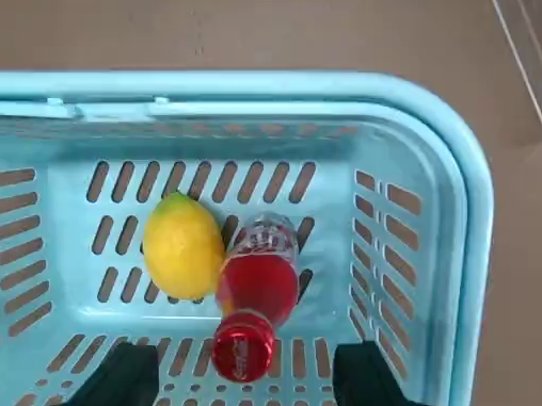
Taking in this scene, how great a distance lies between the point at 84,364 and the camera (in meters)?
0.32

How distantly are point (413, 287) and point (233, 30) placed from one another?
23.9 cm

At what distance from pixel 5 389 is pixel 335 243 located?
270mm

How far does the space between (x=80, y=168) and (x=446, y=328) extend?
0.31 metres

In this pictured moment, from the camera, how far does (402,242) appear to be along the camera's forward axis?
0.23m

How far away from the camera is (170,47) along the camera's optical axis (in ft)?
1.10

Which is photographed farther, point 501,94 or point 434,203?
point 501,94

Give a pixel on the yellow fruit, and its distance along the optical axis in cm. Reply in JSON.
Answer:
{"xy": [184, 246], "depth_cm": 30.6}

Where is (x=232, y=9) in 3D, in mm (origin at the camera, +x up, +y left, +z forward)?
(152, 30, 329)

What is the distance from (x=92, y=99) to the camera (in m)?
0.17

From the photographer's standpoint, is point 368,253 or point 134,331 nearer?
point 368,253

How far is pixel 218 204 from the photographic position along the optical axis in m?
0.35

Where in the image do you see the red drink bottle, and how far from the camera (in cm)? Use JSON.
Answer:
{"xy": [250, 288], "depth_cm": 22.2}

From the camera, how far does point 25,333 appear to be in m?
0.32

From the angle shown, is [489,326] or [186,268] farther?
[489,326]

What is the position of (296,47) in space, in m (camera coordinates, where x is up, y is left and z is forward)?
(0.123, -0.020, 0.332)

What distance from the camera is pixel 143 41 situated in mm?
336

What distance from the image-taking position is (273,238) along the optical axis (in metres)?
0.29

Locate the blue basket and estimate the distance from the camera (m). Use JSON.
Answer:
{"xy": [464, 228], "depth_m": 0.172}

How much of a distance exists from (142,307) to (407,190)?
0.880 feet
